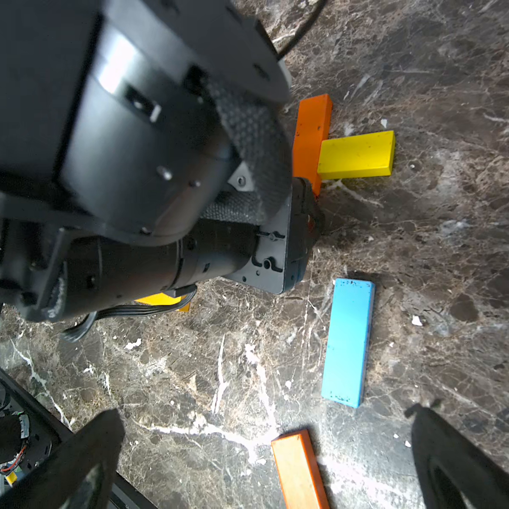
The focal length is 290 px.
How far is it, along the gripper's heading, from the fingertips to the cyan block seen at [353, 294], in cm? 12.5 cm more.
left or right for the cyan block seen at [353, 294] Looks like right.
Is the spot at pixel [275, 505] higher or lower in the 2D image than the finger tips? In the 2D image, the spot at pixel [275, 505] appears lower than the finger tips.
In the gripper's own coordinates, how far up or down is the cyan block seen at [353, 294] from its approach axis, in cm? The up/down move of the end effector in its own frame that lines it up with the cyan block seen at [353, 294] is 3.2 cm down.
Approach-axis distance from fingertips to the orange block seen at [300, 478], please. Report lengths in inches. Roughly 2.5 in.
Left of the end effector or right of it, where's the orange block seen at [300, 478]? My answer: right.
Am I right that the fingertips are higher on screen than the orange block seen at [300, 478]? Yes.
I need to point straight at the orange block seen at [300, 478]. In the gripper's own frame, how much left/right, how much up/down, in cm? It's 2.9 cm to the right and 14.7 cm down.
